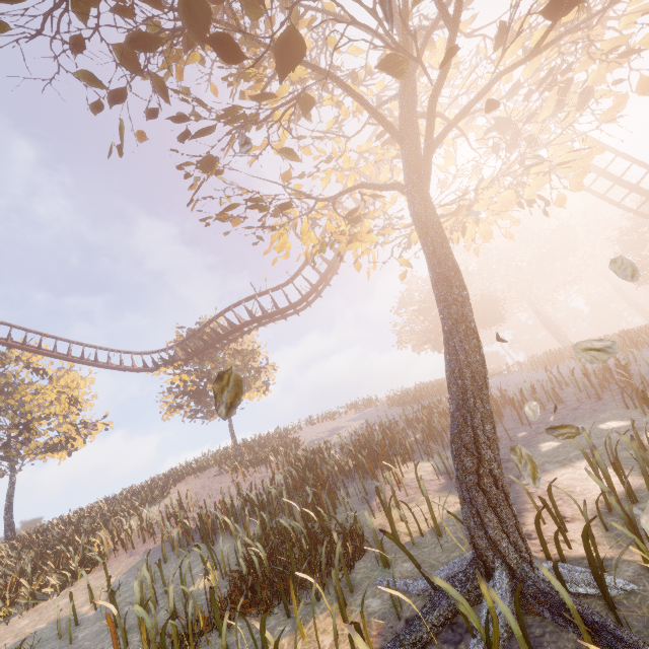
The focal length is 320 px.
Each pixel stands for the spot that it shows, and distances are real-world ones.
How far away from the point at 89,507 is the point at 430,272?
30.2 metres

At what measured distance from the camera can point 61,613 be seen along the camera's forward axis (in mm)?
8984

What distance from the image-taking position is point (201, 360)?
24875 millimetres

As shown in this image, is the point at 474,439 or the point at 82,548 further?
the point at 82,548

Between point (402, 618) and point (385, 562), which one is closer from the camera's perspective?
point (402, 618)

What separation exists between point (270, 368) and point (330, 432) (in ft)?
24.1

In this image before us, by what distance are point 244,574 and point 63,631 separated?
216 inches

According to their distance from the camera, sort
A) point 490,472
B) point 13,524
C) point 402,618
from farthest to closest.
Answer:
1. point 13,524
2. point 402,618
3. point 490,472

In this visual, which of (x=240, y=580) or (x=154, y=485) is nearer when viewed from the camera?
(x=240, y=580)

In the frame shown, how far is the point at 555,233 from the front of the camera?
123 ft

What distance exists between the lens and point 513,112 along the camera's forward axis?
7.53 m

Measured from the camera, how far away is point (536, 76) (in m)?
6.44

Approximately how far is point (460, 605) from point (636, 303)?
65.9 metres

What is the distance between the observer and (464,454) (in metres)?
3.88

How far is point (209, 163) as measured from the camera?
637 cm

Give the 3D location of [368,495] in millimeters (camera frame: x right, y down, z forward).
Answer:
(1270, 4920, 9344)

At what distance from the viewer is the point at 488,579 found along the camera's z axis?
3.62 metres

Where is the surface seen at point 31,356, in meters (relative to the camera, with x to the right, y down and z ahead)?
(-22.98, 2.51, 25.48)

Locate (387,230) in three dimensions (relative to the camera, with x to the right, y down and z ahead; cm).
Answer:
(142, -210, 727)

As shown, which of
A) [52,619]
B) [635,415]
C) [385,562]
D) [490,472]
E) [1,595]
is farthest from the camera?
[1,595]

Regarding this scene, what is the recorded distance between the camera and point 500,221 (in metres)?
43.9

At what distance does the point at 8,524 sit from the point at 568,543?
30.1m

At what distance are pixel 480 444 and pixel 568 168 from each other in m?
6.60
